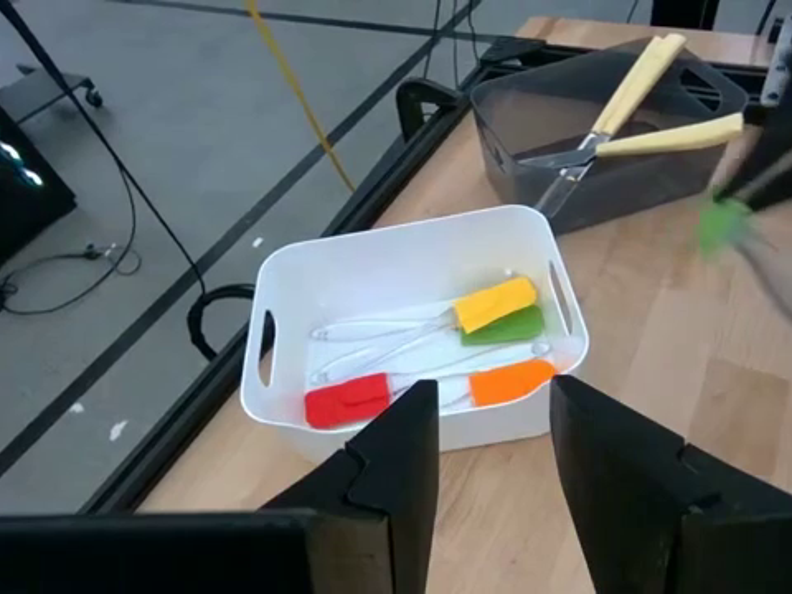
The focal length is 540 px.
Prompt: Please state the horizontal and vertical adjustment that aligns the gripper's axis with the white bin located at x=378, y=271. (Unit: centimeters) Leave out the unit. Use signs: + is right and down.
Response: -5.6, 5.7

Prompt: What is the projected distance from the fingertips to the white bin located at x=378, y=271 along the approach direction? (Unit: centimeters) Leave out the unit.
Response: 28.0

